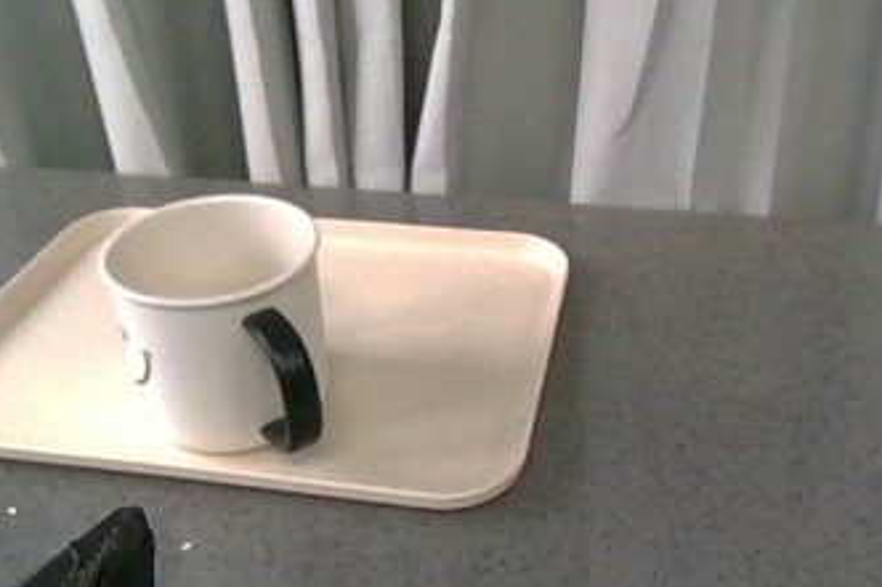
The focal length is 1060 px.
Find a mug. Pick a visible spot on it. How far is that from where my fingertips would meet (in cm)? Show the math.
Where the fingertips would meet: pixel (588, 545), depth ≈ 10.0 cm
Mug: pixel (253, 354), depth ≈ 43.9 cm
Forward = object depth - fingertip depth = 43.9 - 10.0 = 33.9 cm
Right of the fingertips ≈ -11.2 cm
Down from the fingertips ≈ -0.3 cm
Distance = sqrt(forward^2 + right^2 + down^2) = sqrt(33.9^2 + (-11.2)^2 + (-0.3)^2) = 35.7 cm
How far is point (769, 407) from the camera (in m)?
0.506
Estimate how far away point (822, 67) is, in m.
0.613
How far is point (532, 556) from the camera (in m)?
0.425
